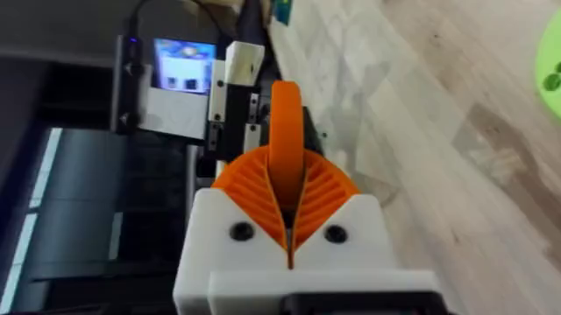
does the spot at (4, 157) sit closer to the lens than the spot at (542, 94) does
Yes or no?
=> No.
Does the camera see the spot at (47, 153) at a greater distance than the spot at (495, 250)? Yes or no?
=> Yes.
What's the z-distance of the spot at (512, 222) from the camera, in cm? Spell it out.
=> Twenty-three centimetres.
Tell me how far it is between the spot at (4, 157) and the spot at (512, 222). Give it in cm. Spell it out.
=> Two hundred ninety-nine centimetres.
